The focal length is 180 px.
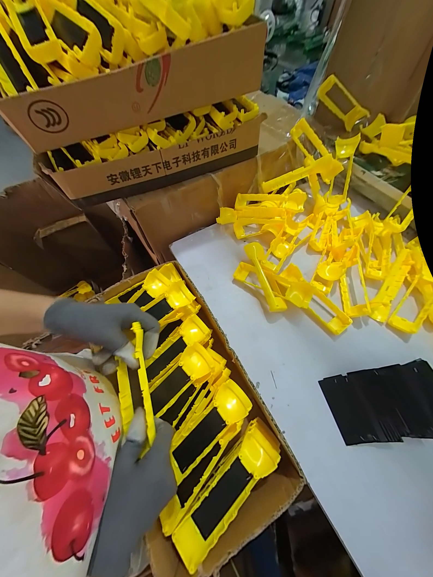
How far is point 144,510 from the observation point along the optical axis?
0.647 feet

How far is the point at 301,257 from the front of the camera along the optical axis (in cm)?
45.4

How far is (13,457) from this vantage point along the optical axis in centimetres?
13.4

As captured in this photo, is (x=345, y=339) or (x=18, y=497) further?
(x=345, y=339)

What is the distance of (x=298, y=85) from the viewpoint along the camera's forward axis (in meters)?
0.69

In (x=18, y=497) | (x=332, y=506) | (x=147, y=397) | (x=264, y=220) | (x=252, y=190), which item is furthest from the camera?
(x=252, y=190)

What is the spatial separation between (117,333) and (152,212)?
27.9 cm

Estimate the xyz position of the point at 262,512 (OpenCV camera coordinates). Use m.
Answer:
(0.061, 0.292, 0.241)

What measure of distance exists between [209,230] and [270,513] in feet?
1.71

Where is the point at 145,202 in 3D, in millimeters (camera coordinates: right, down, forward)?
(-147, -177, 382)

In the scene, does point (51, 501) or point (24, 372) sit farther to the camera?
point (24, 372)

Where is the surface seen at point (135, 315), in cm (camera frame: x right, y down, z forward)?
(-10.8, 3.6, 24.8)

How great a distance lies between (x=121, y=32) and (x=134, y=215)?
9.65 inches

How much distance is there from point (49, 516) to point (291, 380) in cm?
32.3

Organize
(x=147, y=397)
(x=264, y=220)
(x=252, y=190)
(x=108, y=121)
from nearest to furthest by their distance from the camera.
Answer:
(x=147, y=397), (x=108, y=121), (x=264, y=220), (x=252, y=190)

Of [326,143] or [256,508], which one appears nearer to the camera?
[256,508]

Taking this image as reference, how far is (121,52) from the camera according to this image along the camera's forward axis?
0.917ft

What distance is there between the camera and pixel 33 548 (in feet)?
0.40

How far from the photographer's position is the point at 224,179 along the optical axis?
437 mm

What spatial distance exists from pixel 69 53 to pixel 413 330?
699mm

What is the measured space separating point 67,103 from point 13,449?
16.07 inches

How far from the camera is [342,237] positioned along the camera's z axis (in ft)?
1.48

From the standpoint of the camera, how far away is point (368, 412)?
11.55 inches
